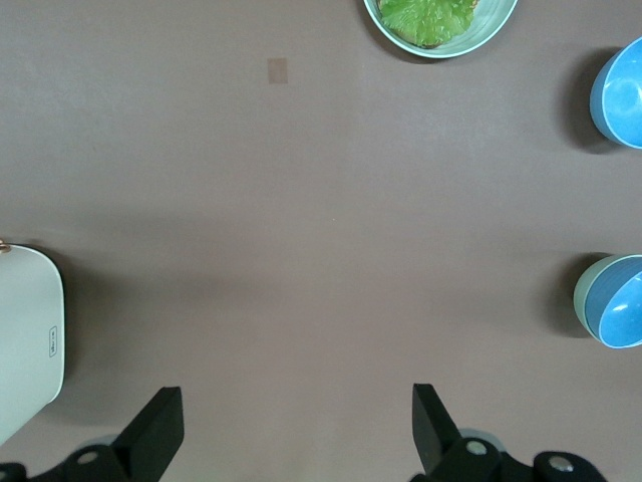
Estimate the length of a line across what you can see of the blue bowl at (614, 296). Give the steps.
Actual size ≈ 11.5 cm
Edge pixels: (612, 264), (612, 347)
Size in the image = 347 - 264 = 83 px
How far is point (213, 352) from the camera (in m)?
0.563
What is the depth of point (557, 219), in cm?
54.8
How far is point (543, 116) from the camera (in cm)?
51.6
